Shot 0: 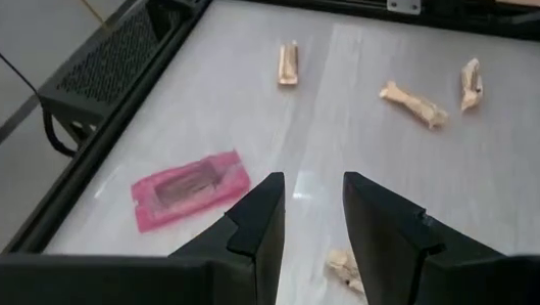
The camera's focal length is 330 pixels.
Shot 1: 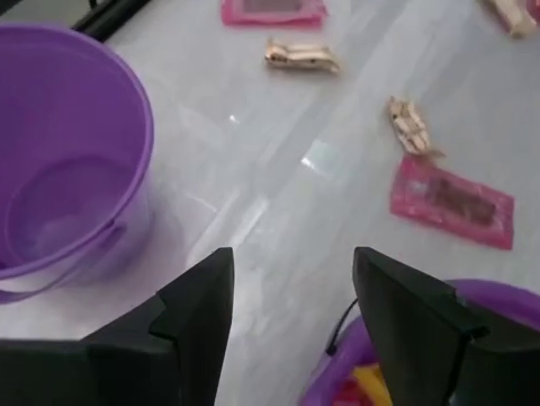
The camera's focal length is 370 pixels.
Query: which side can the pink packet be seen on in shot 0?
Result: left
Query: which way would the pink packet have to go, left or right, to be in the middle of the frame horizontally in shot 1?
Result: left
